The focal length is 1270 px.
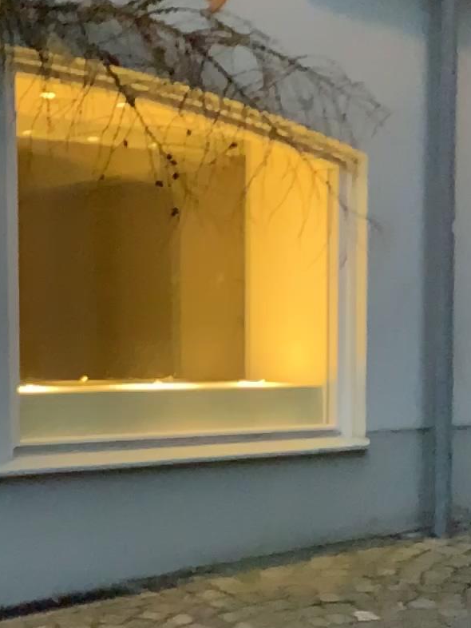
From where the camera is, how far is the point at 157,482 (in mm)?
4500

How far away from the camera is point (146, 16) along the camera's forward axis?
443 centimetres

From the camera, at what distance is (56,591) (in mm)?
4173

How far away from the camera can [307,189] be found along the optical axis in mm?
4843

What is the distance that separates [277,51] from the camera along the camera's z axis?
15.7 ft

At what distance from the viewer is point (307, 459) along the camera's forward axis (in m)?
4.87

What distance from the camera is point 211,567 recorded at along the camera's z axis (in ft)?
14.7

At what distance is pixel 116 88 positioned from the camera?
4244mm

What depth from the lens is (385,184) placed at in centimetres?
504
